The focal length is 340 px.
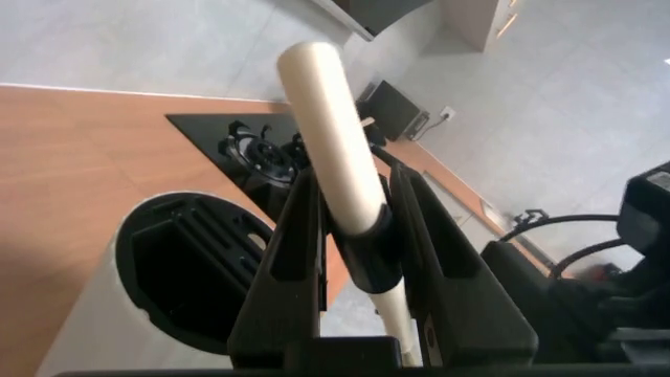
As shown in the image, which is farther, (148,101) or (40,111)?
(148,101)

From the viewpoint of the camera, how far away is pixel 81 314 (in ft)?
0.697

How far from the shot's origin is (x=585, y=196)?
5.750ft

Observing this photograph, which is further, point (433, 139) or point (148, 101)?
point (433, 139)

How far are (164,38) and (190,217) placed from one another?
0.498 m

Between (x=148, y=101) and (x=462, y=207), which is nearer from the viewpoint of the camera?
(x=148, y=101)

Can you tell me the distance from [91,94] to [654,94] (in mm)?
2161

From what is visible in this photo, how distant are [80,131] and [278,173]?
354 mm

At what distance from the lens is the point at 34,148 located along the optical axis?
43.2 centimetres

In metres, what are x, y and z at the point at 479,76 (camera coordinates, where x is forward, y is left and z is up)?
(1.840, -0.787, 0.628)

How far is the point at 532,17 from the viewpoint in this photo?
5.512 feet

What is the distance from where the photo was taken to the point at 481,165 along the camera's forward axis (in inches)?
75.44

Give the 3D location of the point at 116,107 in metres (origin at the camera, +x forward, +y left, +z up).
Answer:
(0.584, 0.374, 0.148)

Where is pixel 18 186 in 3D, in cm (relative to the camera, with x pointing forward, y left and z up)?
(38.7, 36.1, 0.7)

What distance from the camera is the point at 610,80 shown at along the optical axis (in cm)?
162.5

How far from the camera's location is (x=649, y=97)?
1.582m

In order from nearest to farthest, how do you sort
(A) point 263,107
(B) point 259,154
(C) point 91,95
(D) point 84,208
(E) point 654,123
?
(D) point 84,208 → (C) point 91,95 → (B) point 259,154 → (A) point 263,107 → (E) point 654,123

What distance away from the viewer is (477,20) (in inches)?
56.86

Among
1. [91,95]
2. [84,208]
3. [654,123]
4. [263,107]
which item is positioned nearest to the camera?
[84,208]

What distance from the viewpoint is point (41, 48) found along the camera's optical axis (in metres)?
0.479

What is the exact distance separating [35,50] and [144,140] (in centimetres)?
18.0

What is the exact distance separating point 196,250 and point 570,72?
2024 millimetres
